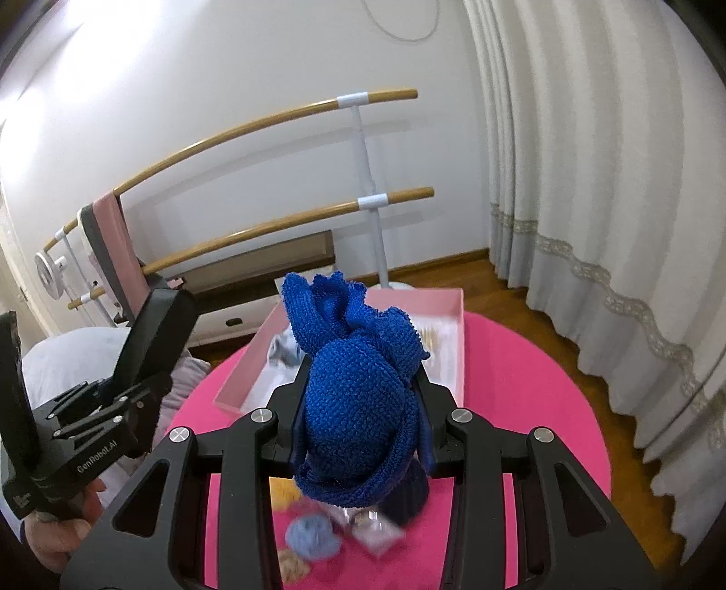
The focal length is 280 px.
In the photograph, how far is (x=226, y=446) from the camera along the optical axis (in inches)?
2.39

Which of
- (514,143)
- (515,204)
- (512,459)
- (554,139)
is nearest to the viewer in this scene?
(512,459)

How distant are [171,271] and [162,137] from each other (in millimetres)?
838

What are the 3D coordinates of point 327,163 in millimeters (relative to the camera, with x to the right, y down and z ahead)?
(-171, -678, 1346)

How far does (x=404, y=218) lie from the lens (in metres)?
1.601

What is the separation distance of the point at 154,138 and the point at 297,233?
1060 millimetres

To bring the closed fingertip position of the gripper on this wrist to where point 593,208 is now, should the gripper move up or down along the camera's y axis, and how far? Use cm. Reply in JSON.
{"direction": "up", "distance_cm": 34.3}

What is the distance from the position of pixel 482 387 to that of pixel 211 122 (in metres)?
1.571

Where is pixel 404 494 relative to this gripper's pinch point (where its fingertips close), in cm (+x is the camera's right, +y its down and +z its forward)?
(3.8, 14.1, 7.0)

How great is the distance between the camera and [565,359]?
1027 millimetres

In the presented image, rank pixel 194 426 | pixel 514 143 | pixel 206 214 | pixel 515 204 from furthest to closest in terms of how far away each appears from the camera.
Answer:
pixel 206 214
pixel 515 204
pixel 514 143
pixel 194 426

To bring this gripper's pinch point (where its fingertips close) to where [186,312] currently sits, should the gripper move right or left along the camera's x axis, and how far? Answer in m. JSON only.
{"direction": "left", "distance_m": 0.132}

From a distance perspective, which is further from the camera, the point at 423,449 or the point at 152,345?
the point at 152,345

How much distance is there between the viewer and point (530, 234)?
1199 mm

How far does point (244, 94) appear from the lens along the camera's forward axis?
1056 mm

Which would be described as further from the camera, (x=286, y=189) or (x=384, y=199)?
(x=286, y=189)

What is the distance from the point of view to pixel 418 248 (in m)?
1.735

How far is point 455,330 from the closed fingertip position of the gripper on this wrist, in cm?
28.9

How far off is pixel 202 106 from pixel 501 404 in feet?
5.424

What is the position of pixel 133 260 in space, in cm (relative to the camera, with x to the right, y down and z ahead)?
(-119.4, -17.3, 111.0)

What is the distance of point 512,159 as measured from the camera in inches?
42.48

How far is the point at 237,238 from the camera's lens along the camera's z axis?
3.919ft

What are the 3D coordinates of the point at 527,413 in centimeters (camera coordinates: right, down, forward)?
(19.0, 13.6, 25.5)

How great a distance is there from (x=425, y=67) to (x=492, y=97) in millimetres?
387

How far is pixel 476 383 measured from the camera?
0.307m

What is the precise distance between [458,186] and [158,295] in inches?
65.27

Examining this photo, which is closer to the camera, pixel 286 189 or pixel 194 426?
pixel 194 426
